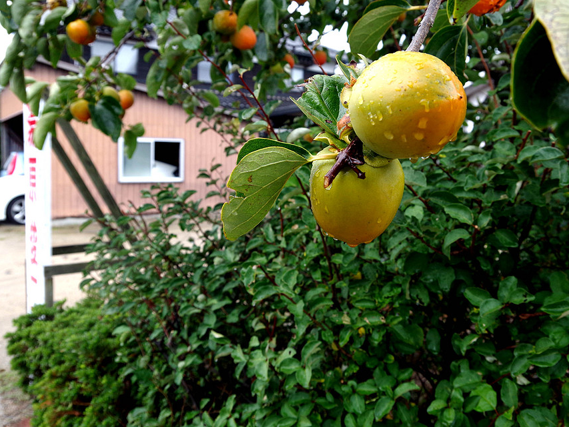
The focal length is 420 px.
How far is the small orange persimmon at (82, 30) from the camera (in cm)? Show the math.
Endpoints: (66, 32), (95, 32)
Actual size ≈ 11.4 cm
Apparent size = 95 − 66 = 29 px
Depth = focal length × actual size / apparent size = 420 × 11.4 / 29 = 165.1 cm
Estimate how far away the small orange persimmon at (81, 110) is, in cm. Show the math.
Endpoints: (80, 98), (80, 121)
Actual size ≈ 9.1 cm
Apparent size = 121 − 98 = 23 px
Depth = focal length × actual size / apparent size = 420 × 9.1 / 23 = 166.2 cm
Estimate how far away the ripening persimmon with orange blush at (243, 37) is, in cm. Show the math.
Endpoints: (230, 37), (256, 37)
Actual size ≈ 10.7 cm
Apparent size = 256 − 230 = 26 px
Depth = focal length × actual size / apparent size = 420 × 10.7 / 26 = 172.8 cm
